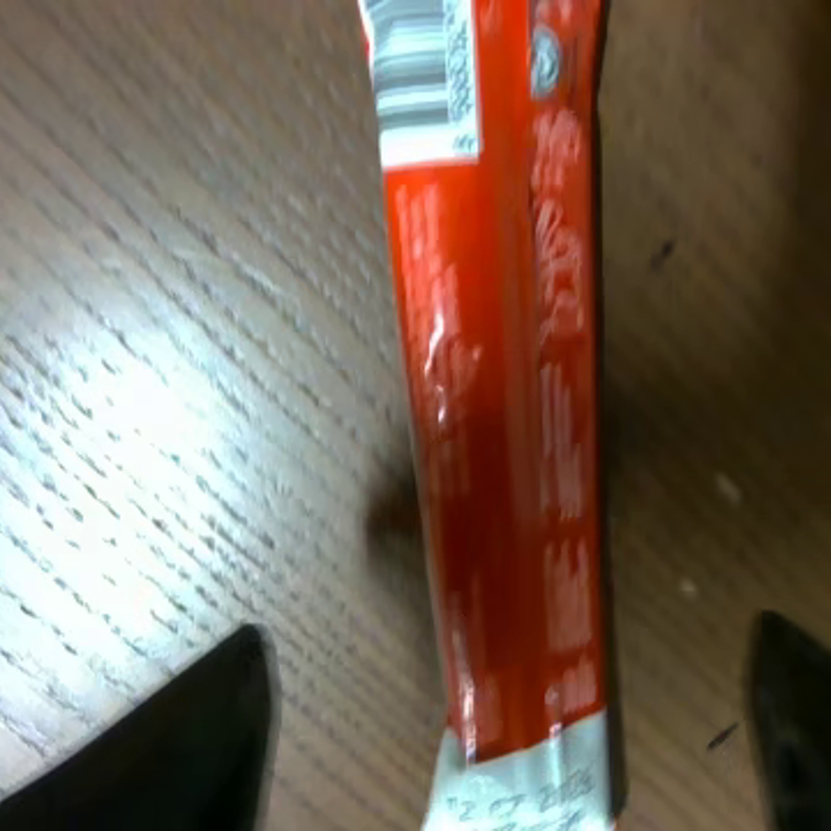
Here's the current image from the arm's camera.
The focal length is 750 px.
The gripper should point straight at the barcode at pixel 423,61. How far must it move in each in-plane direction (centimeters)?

left: 0.8 cm and up: 7.2 cm

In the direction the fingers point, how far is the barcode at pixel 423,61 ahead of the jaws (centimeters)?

2.1 cm

